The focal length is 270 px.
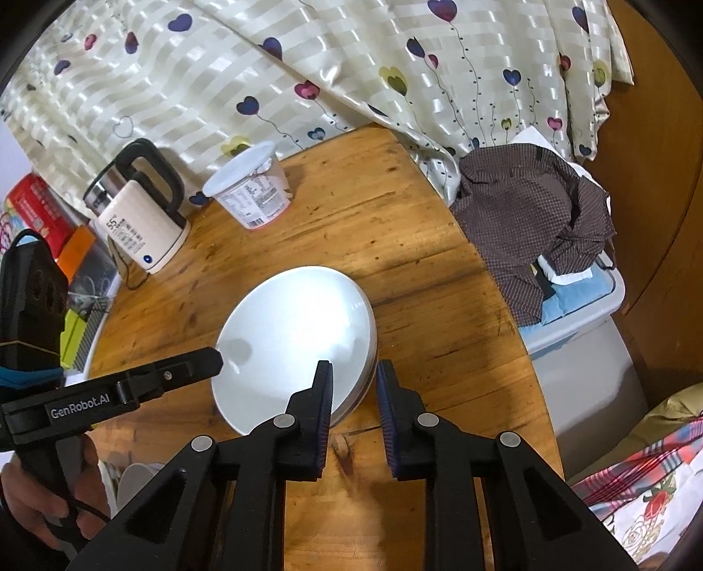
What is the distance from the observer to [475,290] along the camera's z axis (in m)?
0.187

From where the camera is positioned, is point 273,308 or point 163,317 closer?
point 273,308

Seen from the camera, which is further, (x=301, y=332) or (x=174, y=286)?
(x=174, y=286)

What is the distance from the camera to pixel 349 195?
0.318 m

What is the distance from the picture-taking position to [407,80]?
0.383m

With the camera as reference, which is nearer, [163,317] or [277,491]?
[277,491]

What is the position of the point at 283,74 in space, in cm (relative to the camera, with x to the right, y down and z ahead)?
(-13.2, -43.8, 38.1)

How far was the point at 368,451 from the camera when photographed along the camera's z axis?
0.154 m

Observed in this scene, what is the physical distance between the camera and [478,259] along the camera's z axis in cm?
20.1

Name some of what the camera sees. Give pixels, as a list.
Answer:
- heart-print curtain (308, 66)

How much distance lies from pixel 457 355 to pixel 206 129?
0.612m

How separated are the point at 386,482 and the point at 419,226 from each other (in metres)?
0.215

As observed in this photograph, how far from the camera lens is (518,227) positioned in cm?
44.2

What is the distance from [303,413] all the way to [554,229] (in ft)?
1.695

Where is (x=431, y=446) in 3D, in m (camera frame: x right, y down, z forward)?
(0.024, 0.044, 0.069)

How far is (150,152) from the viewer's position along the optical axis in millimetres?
325

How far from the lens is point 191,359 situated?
13.6 cm

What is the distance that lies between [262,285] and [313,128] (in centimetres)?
46.9
